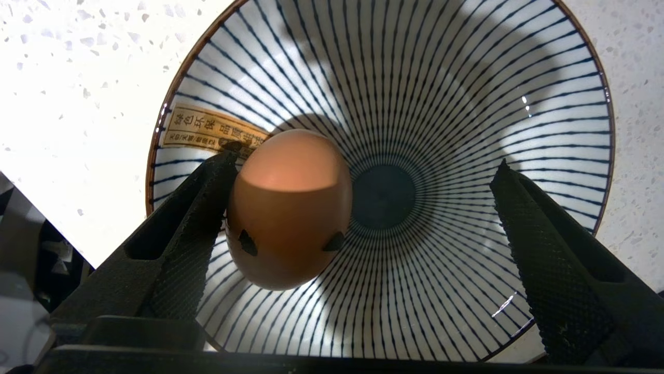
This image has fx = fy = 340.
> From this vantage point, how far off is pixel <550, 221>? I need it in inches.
4 inches.
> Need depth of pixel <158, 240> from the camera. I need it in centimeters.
8 centimeters.
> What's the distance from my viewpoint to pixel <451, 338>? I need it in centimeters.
17 centimeters.
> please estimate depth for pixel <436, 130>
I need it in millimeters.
146 millimeters.
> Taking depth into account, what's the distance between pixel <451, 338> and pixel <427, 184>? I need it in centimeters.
8 centimeters.
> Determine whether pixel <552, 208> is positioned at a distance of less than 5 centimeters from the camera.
No.
